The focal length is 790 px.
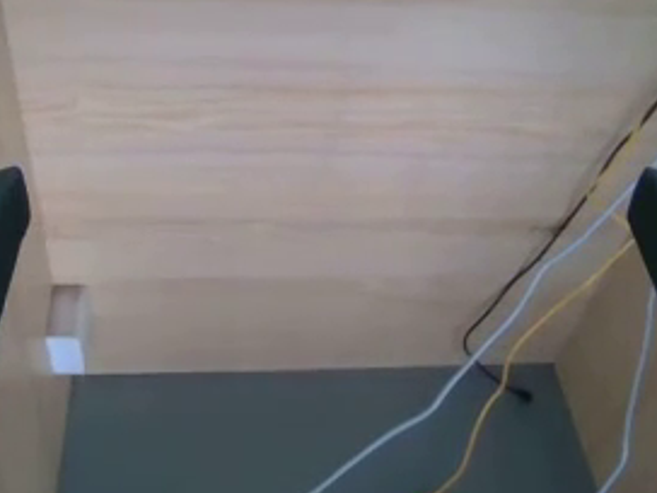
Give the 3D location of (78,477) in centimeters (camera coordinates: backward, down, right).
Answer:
(-96.8, 29.0, -31.1)

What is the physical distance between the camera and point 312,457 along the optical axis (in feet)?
3.374

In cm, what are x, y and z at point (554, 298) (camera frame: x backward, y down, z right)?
(-105.5, 7.1, 29.4)

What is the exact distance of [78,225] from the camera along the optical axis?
82.8cm

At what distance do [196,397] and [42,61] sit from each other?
21.07 inches

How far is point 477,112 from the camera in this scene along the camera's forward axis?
0.794 metres

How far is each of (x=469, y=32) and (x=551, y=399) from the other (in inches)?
23.85

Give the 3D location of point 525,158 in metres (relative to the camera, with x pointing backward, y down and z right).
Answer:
(-0.856, -0.091, 0.209)

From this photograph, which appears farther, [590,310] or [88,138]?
[590,310]

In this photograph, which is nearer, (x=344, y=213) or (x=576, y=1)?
(x=576, y=1)

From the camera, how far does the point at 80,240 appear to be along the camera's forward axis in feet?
2.773

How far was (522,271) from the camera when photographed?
1.008 metres

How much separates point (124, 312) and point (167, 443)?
0.609 ft

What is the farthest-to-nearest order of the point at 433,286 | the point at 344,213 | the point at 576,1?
the point at 433,286 > the point at 344,213 > the point at 576,1

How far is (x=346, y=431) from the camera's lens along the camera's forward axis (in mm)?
1058

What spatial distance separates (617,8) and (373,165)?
0.892 ft

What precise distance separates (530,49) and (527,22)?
3.0cm

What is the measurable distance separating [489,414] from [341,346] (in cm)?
22.3

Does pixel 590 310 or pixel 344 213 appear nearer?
pixel 344 213

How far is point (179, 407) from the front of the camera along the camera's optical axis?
3.412 feet

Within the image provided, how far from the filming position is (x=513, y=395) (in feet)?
3.689

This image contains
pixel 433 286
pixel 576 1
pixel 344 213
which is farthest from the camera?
pixel 433 286

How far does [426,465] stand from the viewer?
104.8cm
